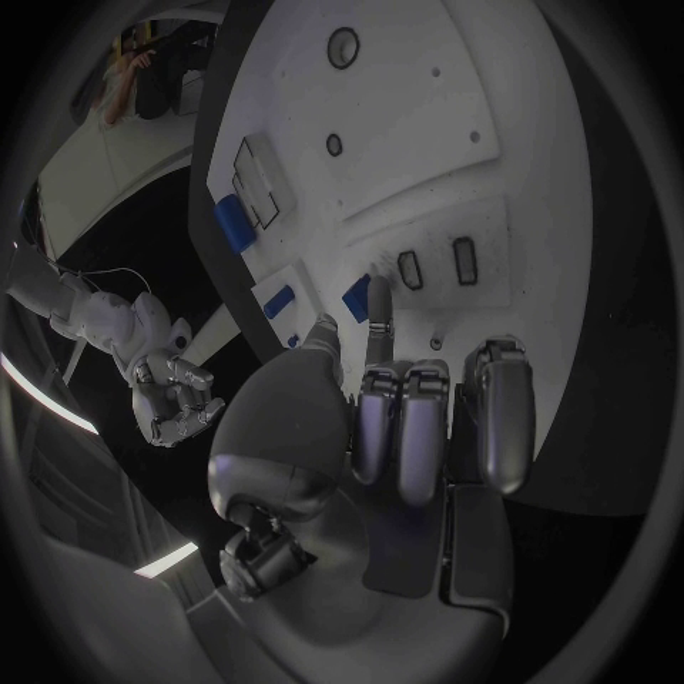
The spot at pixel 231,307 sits 53.8 centimeters from the camera.
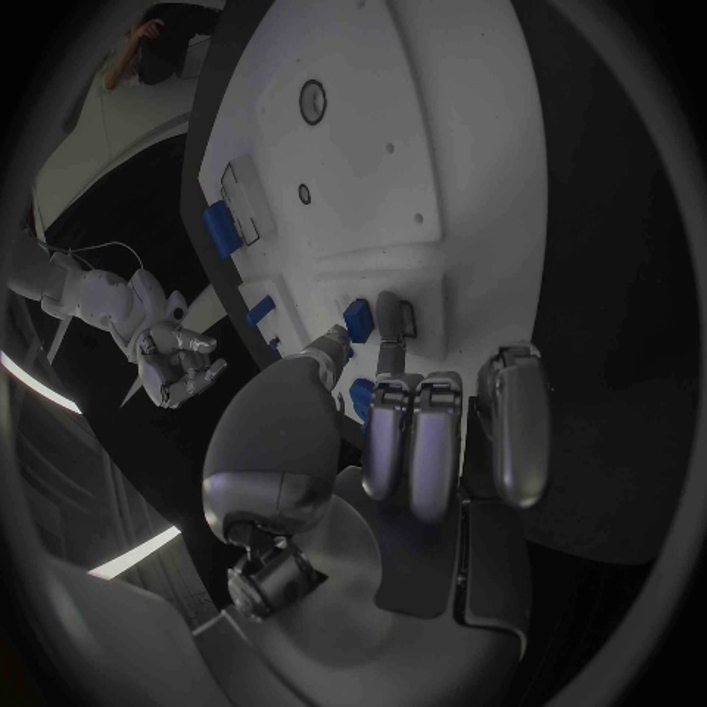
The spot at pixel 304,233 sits 14.7 centimeters from the camera.
